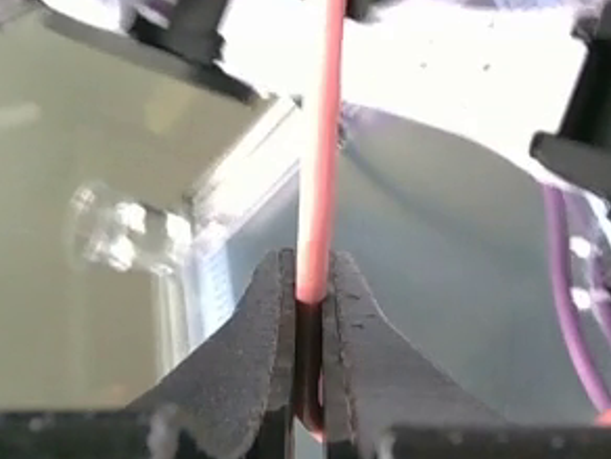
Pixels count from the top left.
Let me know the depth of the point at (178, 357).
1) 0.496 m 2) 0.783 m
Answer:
2
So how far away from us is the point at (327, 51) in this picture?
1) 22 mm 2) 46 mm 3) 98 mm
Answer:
3
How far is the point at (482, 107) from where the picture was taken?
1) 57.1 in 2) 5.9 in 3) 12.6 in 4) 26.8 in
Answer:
3
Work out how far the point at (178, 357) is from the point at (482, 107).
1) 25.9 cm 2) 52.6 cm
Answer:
2
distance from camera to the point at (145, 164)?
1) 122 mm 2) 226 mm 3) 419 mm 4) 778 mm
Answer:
4
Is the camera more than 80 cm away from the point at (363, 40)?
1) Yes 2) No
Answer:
2
